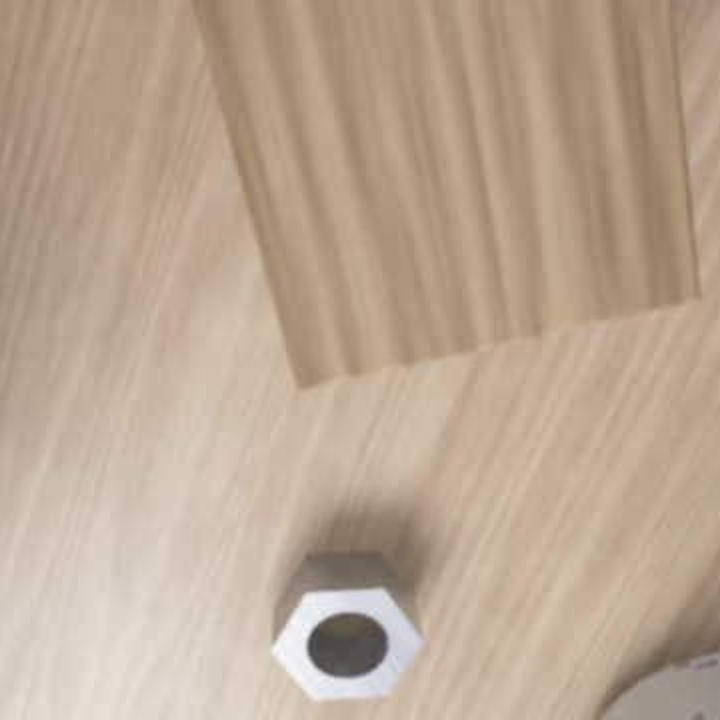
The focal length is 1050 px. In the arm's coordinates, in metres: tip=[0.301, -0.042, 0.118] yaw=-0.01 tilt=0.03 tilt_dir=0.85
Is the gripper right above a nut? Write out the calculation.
Nut: at (353, 653)
Where the gripper would land: (361, 378)
Offset right in the picture ~ 0.000 m
Offset up in the picture ~ -0.059 m
Picture right, in the arm's axes = (cos(yaw), sin(yaw)) = (cos(-0.01), sin(-0.01)) = (1.000, -0.010)
Picture up, in the arm's axes = (-sin(yaw), cos(yaw)) = (0.010, 1.000)
Move = offset right * picture right + offset up * picture up = 0.000 * (1.000, -0.010) + (-0.059) * (0.010, 1.000) = (-0.001, -0.059) m
New position = tip + move = (0.301, -0.042) + (-0.001, -0.059) = (0.300, -0.101) m
Distance to move = sqrt((-0.001)**2 + (-0.059)**2) = 0.059 m
Lined up (within 0.02 m)? 0.059 >= 0.02, so no
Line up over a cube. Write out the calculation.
Cube: at (455, 171)
Where the gripper would land: (361, 378)
Offset right in the picture ~ 0.006 m
Offset up in the picture ~ 0.052 m
Picture right, in the arm's axes = (cos(yaw), sin(yaw)) = (cos(-0.01), sin(-0.01)) = (1.000, -0.010)
Picture up, in the arm's axes = (-sin(yaw), cos(yaw)) = (0.010, 1.000)
Move = offset right * picture right + offset up * picture up = 0.006 * (1.000, -0.010) + 0.052 * (0.010, 1.000) = (0.007, 0.052) m
New position = tip + move = (0.301, -0.042) + (0.007, 0.052) = (0.308, 0.010) m
Distance to move = sqrt(0.007**2 + 0.052**2) = 0.052 m
Lined up before the move (within 0.02 m)? 0.052 >= 0.02, so no
